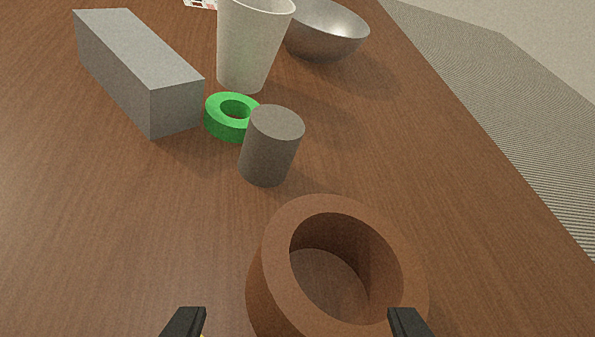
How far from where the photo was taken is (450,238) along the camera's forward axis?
0.320 metres

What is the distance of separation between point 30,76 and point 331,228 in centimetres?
30.6

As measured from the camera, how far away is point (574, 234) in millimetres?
1922

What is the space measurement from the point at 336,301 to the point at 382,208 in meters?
0.116

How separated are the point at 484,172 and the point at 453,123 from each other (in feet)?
0.347

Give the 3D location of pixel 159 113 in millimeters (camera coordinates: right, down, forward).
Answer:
(-117, -47, 275)

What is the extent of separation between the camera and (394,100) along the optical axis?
0.499 metres

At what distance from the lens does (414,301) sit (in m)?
0.198

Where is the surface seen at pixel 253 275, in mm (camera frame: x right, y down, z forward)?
(-28, 66, 201)

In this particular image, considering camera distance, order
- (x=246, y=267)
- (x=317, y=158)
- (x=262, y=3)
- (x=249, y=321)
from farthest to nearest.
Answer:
(x=262, y=3), (x=317, y=158), (x=246, y=267), (x=249, y=321)

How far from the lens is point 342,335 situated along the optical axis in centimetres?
17.0

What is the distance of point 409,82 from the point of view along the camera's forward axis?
1.861 feet

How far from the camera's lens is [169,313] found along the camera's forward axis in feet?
0.640

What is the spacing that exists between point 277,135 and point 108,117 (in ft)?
0.525

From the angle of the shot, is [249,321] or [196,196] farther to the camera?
[196,196]

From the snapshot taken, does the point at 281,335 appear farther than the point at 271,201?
No

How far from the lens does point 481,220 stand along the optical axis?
35.5 cm
